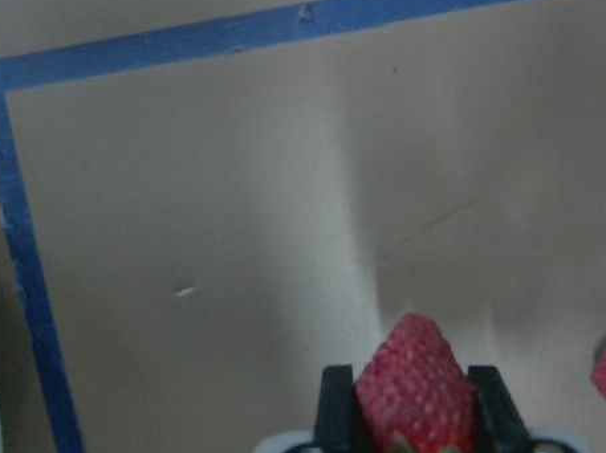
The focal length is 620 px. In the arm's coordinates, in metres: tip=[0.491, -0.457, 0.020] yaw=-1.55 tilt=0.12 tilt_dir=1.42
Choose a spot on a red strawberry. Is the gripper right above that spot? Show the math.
Red strawberry: at (415, 396)
Spot straight below the gripper: (410, 404)
Gap right in the image ≈ 0.002 m
Gap up in the image ≈ 0.011 m
Image right, in the arm's axes = (cos(yaw), sin(yaw)) = (cos(-1.55), sin(-1.55)) = (0.021, -1.000)
Image up, in the arm's axes = (-sin(yaw), cos(yaw)) = (1.000, 0.021)
Move = gap right × image right + gap up × image up = 0.002 × (0.021, -1.000) + 0.011 × (1.000, 0.021) = (0.011, -0.002) m
New position = tip + move = (0.491, -0.457) + (0.011, -0.002) = (0.502, -0.459) m
Length of the move = √(0.011² + (-0.002)²) = 0.011 m
Lined up (within 0.02 m)? 0.011 < 0.02, so yes
